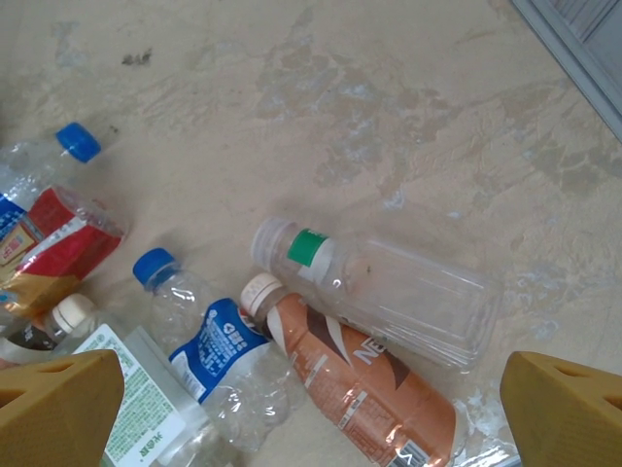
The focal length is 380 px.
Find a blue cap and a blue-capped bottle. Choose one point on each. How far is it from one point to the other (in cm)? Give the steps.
Blue cap: at (74, 136), depth ~ 30.5 cm
Blue-capped bottle: at (234, 372), depth ~ 24.0 cm
Difference in the image plane ~ 21.7 cm
Depth difference = 30.5 - 24.0 = 6.5 cm
Distance = sqrt(difference in the image plane**2 + depth difference**2) = sqrt(21.7**2 + 6.5**2) = 22.7 cm
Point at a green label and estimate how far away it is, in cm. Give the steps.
Position in the image: (305, 245)
Edges: (296, 262), (314, 232)
Span in the image = sqrt((314 - 296)**2 + (262 - 232)**2) = 35 px
Physical span ~ 2.5 cm
Distance = focal length * physical span / span in the image = 380 * 2.5 / 35 = 27.1 cm
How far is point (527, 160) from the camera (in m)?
0.297
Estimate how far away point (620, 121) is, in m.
0.303
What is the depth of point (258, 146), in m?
0.328
